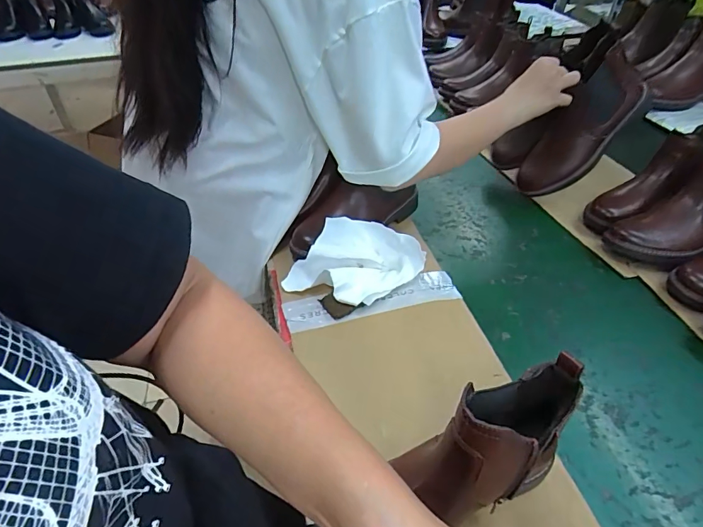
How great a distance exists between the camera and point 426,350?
59.6 centimetres

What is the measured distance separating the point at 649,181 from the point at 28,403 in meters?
0.869

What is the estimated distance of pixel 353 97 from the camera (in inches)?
20.61

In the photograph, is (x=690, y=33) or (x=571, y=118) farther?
(x=690, y=33)

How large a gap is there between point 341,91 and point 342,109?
0.91 inches

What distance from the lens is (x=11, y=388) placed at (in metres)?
0.158

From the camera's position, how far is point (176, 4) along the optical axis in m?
0.588

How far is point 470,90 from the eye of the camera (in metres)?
1.088

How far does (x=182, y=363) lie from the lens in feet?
0.859

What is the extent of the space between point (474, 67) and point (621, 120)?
1.682 feet

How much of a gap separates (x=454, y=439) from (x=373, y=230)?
355 mm

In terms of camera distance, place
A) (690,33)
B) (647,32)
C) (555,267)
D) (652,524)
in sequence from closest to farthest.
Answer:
1. (652,524)
2. (555,267)
3. (690,33)
4. (647,32)

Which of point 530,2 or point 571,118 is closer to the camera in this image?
point 571,118

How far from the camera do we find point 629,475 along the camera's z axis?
0.469m

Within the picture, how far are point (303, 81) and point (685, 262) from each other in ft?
2.050

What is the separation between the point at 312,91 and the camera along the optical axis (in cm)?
55.4

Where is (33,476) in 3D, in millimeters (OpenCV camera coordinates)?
(-113, 76, 153)

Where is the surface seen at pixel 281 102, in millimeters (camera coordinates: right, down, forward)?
(-92, -212, 569)

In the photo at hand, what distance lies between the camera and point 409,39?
0.458m

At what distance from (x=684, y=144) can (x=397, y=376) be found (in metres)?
0.612

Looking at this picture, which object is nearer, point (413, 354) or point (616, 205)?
point (413, 354)

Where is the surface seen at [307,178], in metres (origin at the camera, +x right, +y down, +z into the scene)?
(-0.071, -0.136, 0.691)

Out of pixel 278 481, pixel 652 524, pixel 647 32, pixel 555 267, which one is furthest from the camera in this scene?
pixel 647 32
